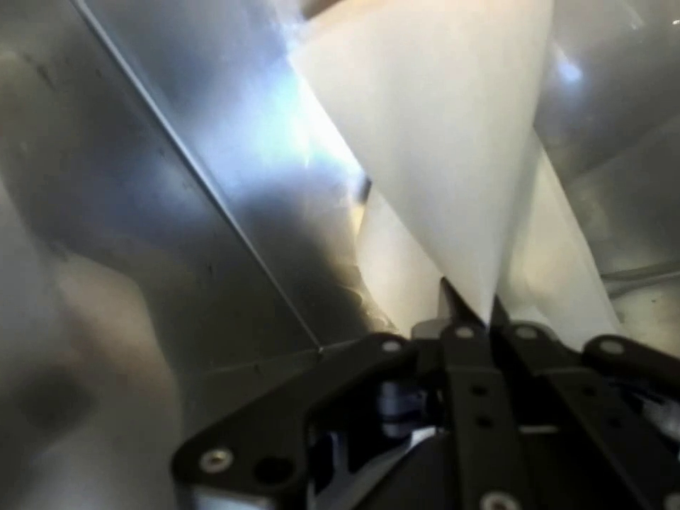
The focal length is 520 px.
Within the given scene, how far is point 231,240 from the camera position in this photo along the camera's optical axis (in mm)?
209

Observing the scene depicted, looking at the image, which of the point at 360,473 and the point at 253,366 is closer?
the point at 360,473

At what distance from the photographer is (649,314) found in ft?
0.747

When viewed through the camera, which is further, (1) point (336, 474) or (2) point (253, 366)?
(2) point (253, 366)

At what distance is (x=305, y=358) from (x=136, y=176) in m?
0.122

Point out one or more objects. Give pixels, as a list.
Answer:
- white sheet [435,120]

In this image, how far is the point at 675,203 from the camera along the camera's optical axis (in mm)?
189

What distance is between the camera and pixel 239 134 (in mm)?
178

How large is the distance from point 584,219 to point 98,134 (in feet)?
0.584

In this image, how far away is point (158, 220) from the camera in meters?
0.201

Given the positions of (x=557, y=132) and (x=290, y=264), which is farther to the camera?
(x=290, y=264)

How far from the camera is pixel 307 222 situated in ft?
0.667

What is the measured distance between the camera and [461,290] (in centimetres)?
14.8

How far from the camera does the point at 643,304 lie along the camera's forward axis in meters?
0.224

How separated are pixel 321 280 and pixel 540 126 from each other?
0.352 feet

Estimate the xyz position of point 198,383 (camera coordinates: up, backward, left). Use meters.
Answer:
(-0.067, -0.276, 0.073)

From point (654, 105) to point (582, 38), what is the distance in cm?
3.6

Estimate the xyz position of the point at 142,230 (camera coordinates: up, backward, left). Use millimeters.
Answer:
(9, -206, 76)
